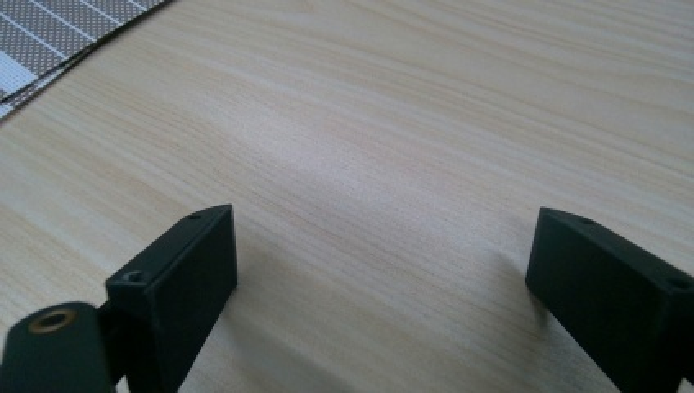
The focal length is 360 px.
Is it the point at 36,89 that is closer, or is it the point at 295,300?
the point at 295,300

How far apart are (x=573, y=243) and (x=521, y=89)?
85mm

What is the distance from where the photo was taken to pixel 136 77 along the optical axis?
0.457 feet

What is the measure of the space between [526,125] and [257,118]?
9.7cm

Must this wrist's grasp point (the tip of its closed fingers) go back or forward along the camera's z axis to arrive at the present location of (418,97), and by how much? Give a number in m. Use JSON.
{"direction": "forward", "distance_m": 0.022}

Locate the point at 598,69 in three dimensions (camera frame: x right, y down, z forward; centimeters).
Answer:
(10.1, -5.1, 14.2)

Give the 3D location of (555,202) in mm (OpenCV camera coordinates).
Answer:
(67, 2, 113)

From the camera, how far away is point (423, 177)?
0.117m

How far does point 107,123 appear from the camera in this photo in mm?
128

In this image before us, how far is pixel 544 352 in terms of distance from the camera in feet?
0.301

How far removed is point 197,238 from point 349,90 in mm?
89

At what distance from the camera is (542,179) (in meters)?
0.117

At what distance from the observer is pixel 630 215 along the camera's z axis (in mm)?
110

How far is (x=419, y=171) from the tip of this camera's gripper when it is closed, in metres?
0.022

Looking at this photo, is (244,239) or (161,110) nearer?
(244,239)

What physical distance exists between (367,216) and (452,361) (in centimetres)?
4.6

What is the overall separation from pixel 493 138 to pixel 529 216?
1.22 inches

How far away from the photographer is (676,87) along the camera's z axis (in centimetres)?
13.7

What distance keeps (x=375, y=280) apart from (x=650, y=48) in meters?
0.154

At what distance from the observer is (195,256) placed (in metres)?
0.065

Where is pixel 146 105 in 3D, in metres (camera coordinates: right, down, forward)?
(-0.075, -0.034, 0.133)

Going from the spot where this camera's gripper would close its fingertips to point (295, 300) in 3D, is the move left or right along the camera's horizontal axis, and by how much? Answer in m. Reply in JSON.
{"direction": "left", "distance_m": 0.023}

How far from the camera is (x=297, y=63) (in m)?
0.143

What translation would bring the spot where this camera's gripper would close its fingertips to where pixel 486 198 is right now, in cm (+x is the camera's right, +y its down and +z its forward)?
(3.6, -0.6, 0.1)
